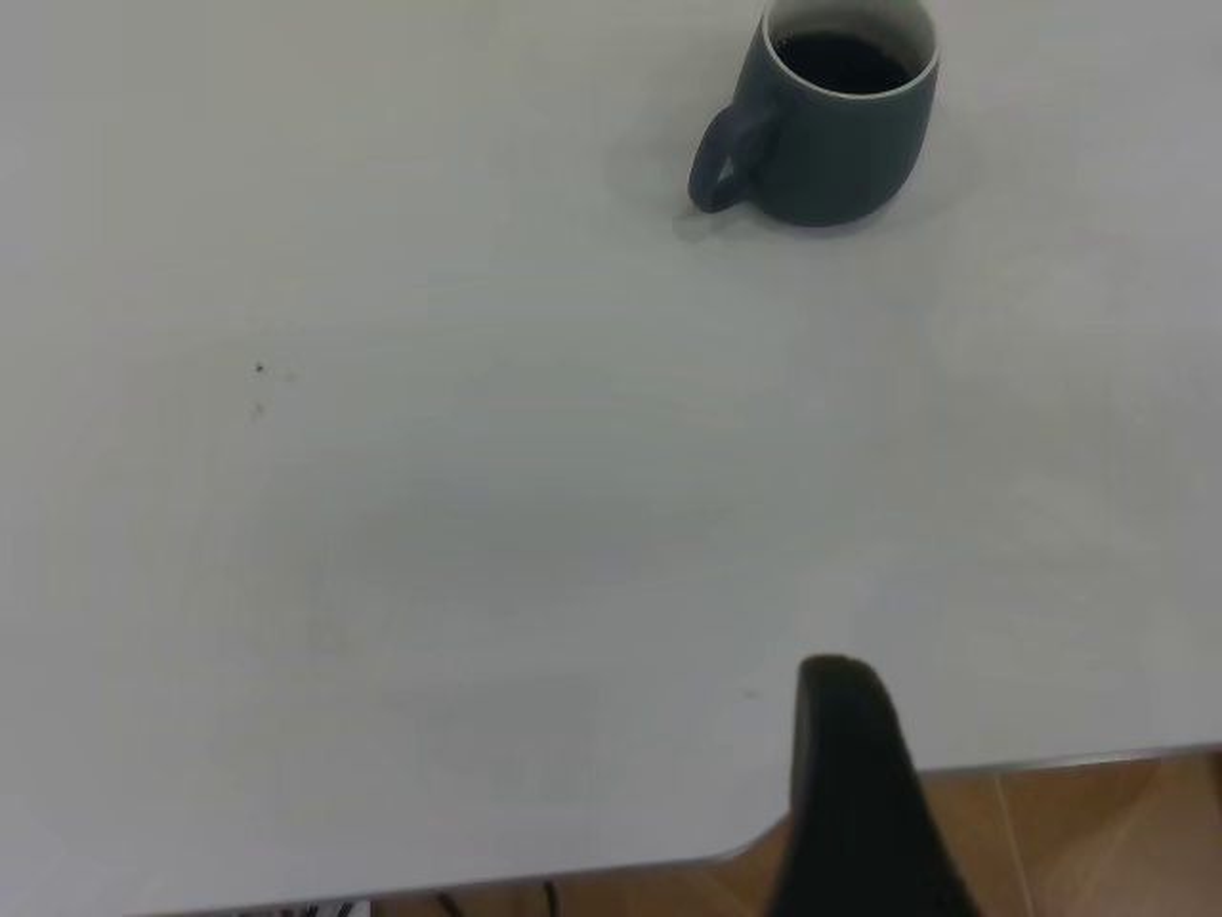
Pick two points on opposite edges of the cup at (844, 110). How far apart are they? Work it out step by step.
Real span ≈ 8.8 cm
Edges: (735, 94), (926, 123)
Span in the image = sqrt((926 - 735)^2 + (123 - 94)^2) = 193 px
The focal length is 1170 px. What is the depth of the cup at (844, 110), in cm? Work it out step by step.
Depth = focal length * real span / span in the image = 1170 * 8.8 / 193 = 53.3 cm
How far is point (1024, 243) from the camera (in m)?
0.593
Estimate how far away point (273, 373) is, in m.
0.550
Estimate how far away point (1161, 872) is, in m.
1.468
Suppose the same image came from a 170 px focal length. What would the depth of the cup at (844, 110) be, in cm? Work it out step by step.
Depth = focal length * real span / span in the image = 170 * 8.8 / 193 = 7.8 cm
